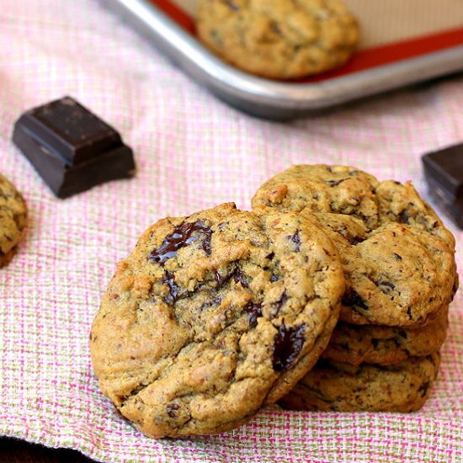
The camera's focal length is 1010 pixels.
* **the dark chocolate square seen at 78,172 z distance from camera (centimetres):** 34
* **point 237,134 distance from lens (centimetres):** 38
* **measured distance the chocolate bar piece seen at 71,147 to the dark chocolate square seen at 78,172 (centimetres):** 1
